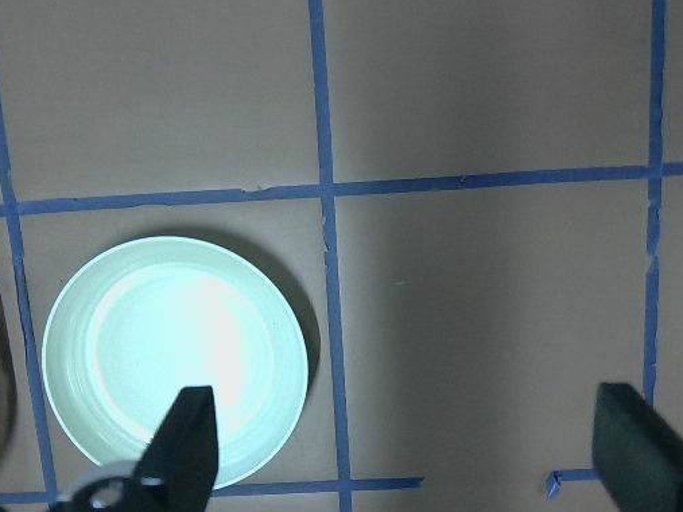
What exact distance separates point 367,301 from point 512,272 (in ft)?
0.360

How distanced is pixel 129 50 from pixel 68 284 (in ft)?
0.570

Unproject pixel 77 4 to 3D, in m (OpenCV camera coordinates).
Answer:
(-0.187, -0.178, 0.450)

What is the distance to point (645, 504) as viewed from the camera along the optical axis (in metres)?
0.117

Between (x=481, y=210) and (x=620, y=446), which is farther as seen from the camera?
(x=481, y=210)

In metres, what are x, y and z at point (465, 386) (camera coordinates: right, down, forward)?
(0.094, 0.099, 0.478)

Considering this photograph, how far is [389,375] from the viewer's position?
480 mm

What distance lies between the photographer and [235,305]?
0.472m

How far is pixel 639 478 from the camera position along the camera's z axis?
0.120 metres

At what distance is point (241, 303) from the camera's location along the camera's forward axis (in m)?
0.471

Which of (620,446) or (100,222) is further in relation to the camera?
(100,222)

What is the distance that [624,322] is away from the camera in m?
0.465

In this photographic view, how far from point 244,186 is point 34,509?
12.42 inches

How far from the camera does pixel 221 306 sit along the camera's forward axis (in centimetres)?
47.2

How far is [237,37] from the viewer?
0.448m

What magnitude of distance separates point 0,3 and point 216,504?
408 millimetres

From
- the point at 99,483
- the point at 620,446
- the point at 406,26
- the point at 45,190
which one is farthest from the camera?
the point at 45,190

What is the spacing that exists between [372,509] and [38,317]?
0.982 feet

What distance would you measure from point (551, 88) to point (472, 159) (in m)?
0.074

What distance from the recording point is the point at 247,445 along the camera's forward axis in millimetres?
482

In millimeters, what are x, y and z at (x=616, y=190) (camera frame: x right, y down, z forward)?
(199, -47, 451)

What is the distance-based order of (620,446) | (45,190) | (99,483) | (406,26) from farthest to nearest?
(45,190)
(406,26)
(620,446)
(99,483)
